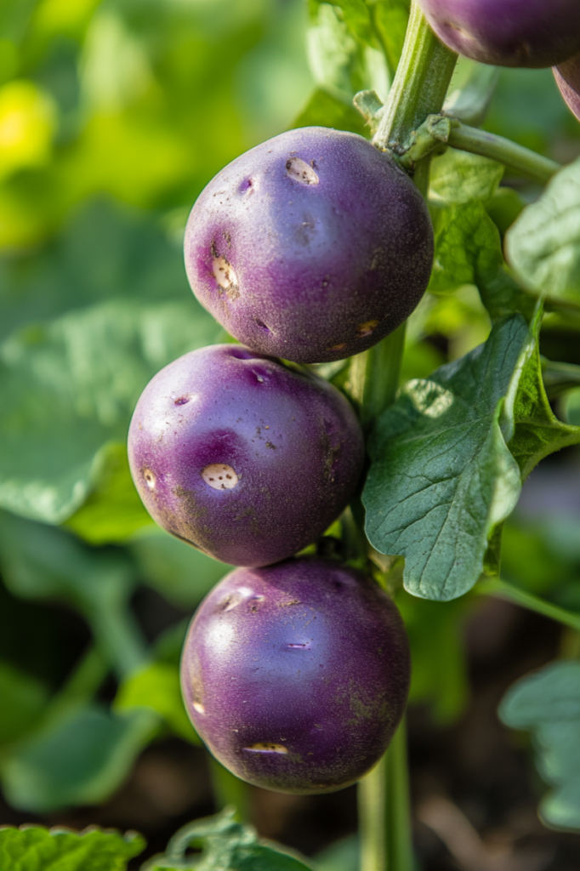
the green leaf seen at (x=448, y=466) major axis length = 64 millimetres
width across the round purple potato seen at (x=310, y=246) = 52 millimetres
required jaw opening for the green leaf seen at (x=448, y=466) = 35 millimetres
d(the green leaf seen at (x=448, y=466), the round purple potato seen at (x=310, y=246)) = 60 millimetres
